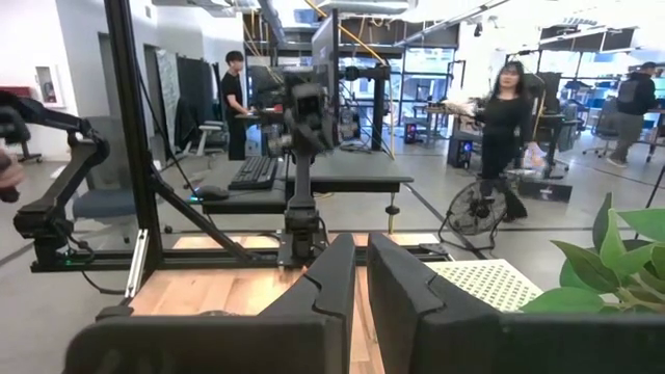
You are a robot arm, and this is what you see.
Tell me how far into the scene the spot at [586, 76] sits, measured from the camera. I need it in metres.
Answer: That's 5.070 metres.
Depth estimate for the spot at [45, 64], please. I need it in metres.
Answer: It's 3.759 metres away.
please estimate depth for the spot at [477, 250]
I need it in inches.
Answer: Its depth is about 111.0 inches.
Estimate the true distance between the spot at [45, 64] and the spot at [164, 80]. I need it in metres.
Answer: I'd say 1.558 metres.
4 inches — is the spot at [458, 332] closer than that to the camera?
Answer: yes
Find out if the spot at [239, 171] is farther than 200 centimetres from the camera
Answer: no
